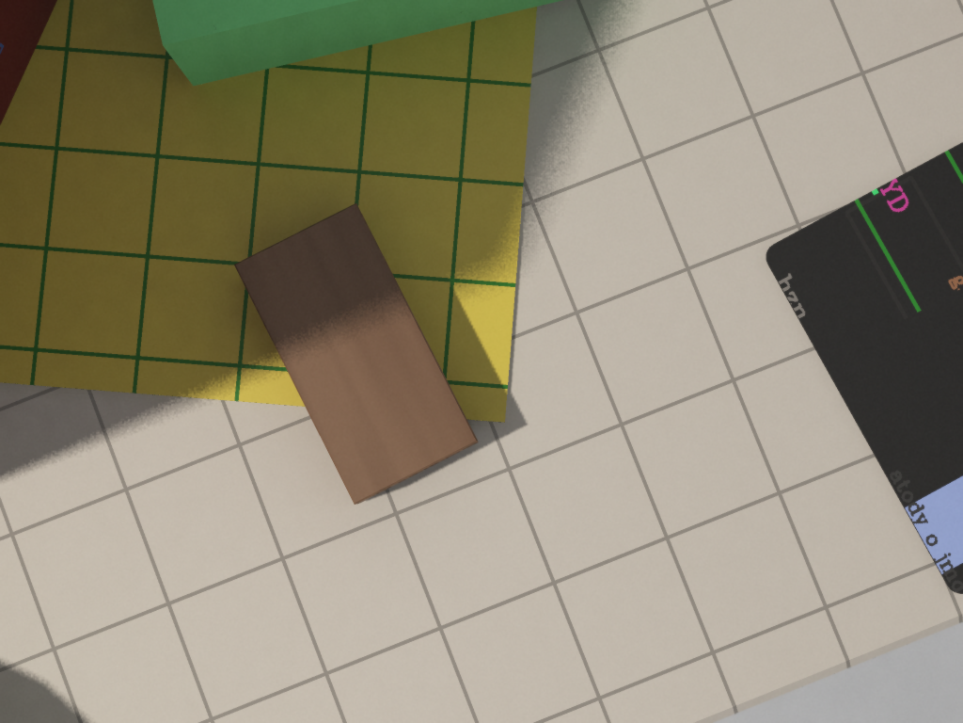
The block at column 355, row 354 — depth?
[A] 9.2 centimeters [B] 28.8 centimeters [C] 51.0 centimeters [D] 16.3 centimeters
B
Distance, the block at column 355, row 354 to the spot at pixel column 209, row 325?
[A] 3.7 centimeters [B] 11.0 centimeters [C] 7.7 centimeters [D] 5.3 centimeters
A
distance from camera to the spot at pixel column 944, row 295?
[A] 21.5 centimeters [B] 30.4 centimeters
B
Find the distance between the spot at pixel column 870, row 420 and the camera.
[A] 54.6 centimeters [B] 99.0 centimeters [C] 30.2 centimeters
C
